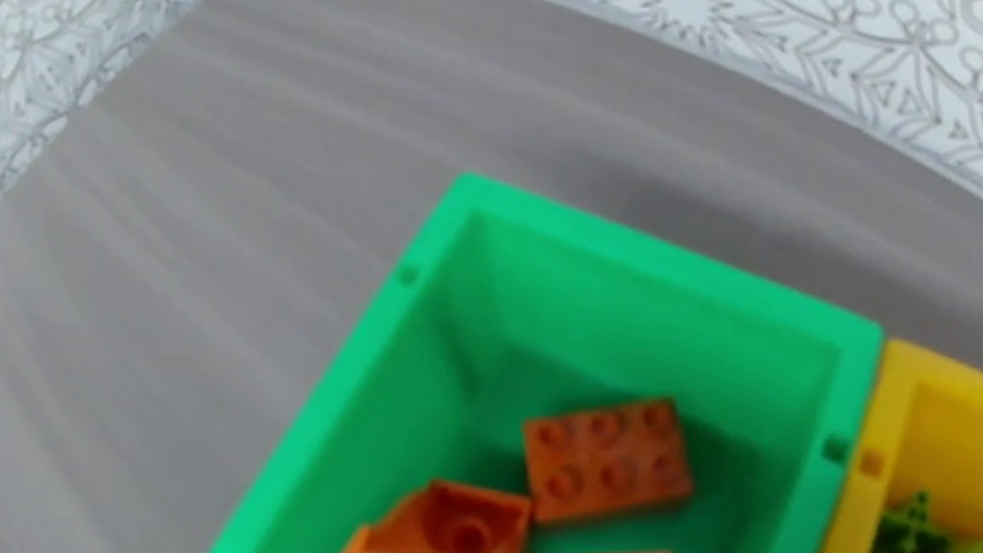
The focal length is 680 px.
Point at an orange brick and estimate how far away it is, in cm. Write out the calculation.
Pixel: (599, 462)
Endpoints: (527, 475), (684, 448)
Apparent size = sqrt((684 - 527)^2 + (475 - 448)^2) = 159 px
Actual size: about 4.8 cm
Distance = focal length * actual size / apparent size = 680 * 4.8 / 159 = 20.5 cm
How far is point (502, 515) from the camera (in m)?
0.193
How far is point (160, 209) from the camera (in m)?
0.299
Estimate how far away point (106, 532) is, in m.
0.219
